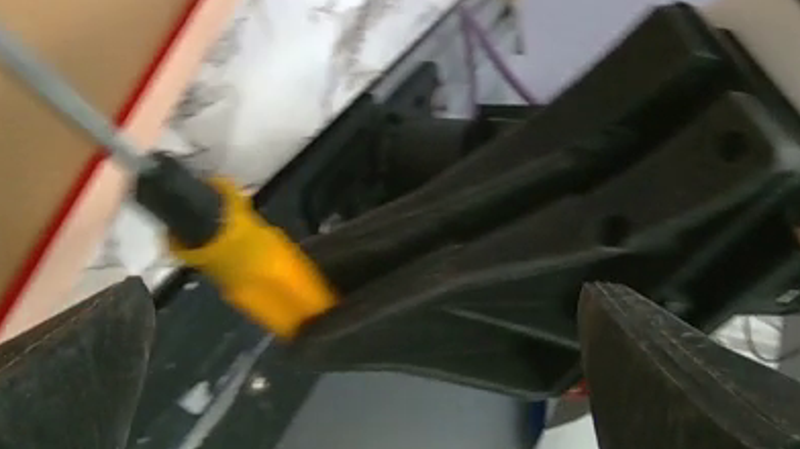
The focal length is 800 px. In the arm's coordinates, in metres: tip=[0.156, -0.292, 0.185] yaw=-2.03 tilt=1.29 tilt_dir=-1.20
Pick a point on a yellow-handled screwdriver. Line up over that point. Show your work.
Yellow-handled screwdriver: at (219, 233)
Where the gripper would land: (207, 289)
Gap right in the picture: about -0.006 m
Gap up in the picture: about 0.013 m
Picture right, in the arm's axes = (cos(yaw), sin(yaw)) = (cos(-2.03), sin(-2.03)) = (-0.443, -0.896)
Picture up, in the arm's axes = (-sin(yaw), cos(yaw)) = (0.896, -0.443)
Move = gap right * picture right + gap up * picture up = -0.006 * (-0.443, -0.896) + 0.013 * (0.896, -0.443) = (0.014, 0.000) m
Goal = tip + move = (0.156, -0.292) + (0.014, 0.000) = (0.170, -0.292) m
Length of the move = sqrt(0.014^2 + 0.000^2) = 0.014 m
Already lined up (within 0.02 m)? 0.014 < 0.02, so yes
